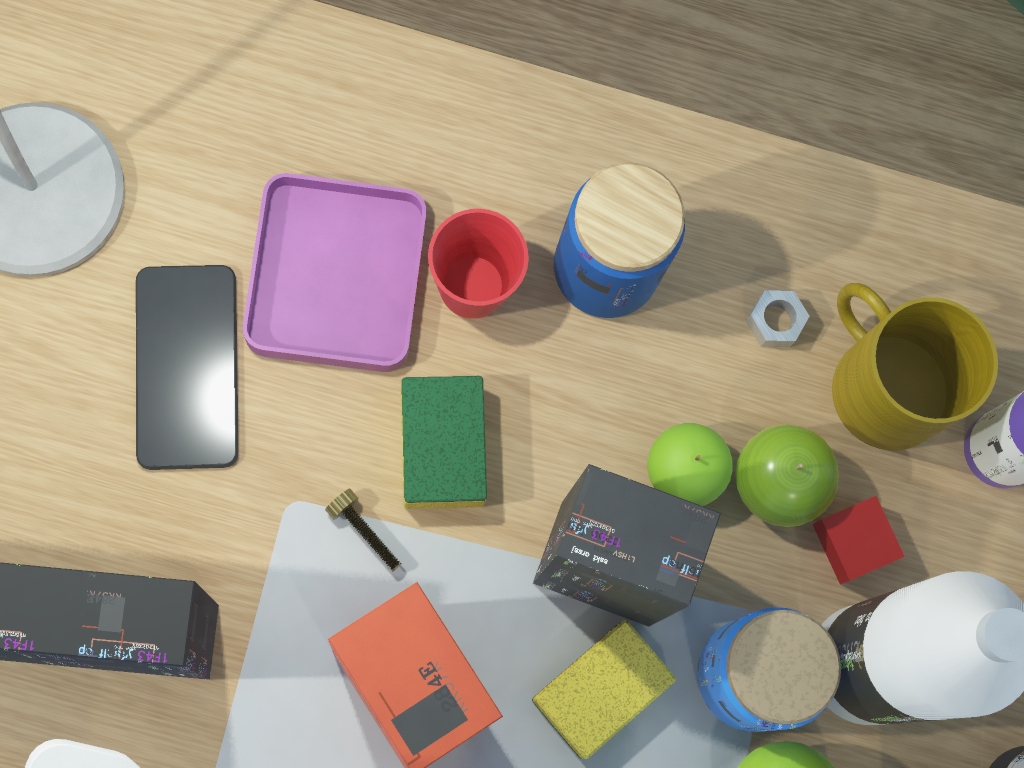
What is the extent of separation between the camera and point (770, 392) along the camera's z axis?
1.383 meters

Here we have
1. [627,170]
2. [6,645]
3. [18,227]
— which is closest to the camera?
[6,645]

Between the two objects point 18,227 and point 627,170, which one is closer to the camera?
point 627,170

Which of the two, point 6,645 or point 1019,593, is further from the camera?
point 1019,593

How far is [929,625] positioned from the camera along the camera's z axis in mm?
1096

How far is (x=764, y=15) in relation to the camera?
7.709 feet

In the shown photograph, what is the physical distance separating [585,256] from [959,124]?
3.983 ft

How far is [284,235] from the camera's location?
4.519ft

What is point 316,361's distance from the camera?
1.355 m

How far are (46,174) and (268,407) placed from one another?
0.238 m

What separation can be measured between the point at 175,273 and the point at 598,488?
385mm

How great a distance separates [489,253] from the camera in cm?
137.0

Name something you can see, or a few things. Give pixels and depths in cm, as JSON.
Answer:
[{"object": "jar", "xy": [769, 670], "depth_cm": 122.5}, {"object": "phone", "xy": [186, 367], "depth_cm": 134.7}]

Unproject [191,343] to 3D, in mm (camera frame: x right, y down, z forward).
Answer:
(-235, -30, 1350)

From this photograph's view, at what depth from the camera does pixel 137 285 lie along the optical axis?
135.6 cm

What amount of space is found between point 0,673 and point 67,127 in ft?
1.317

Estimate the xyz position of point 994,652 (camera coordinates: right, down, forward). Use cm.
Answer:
(27.2, 15.2, 104.0)

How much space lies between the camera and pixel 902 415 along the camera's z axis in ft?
4.185
